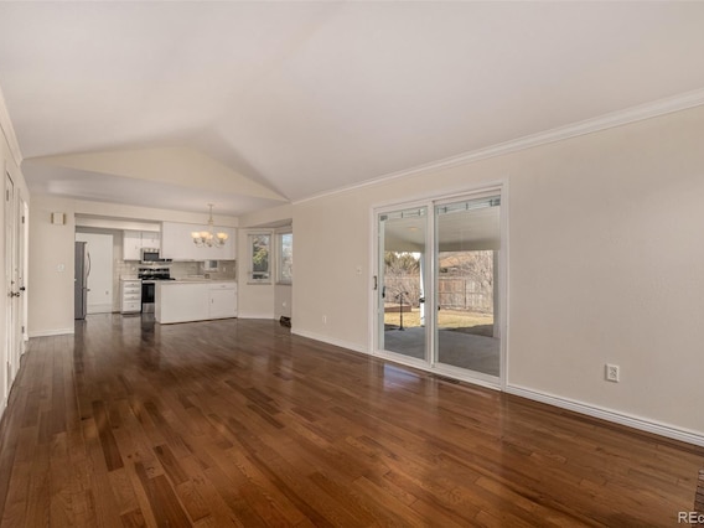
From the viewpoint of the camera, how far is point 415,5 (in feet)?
7.35

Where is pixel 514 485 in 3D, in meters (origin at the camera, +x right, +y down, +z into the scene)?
(0.94, 1.27, 1.92)

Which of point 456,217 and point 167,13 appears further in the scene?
point 456,217

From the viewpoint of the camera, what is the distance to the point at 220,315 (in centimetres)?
819

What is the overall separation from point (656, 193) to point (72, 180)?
22.5 ft

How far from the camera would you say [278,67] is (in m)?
3.13

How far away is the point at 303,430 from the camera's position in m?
2.61

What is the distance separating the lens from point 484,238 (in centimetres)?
368

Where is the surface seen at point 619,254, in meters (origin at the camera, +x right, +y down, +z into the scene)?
(2.17, -0.08, 2.70)

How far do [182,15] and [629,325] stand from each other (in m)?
3.87

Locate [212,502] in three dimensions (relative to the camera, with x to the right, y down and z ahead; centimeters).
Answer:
(-73, 125, 182)

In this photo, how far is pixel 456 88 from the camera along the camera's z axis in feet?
9.40

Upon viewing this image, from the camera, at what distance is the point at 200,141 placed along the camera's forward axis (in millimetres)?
5004

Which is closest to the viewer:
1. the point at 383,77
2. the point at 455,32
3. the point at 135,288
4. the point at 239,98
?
the point at 455,32

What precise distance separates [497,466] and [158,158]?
5553 mm

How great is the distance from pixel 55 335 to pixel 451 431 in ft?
23.0

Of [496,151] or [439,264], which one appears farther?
[439,264]

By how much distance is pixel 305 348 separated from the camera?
5.23 m

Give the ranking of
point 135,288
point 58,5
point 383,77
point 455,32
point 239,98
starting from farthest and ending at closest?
point 135,288 → point 239,98 → point 383,77 → point 455,32 → point 58,5

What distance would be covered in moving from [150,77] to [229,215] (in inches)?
223

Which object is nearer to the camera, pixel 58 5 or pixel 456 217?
pixel 58 5

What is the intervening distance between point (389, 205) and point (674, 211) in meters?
2.92

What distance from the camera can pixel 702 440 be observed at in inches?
91.4
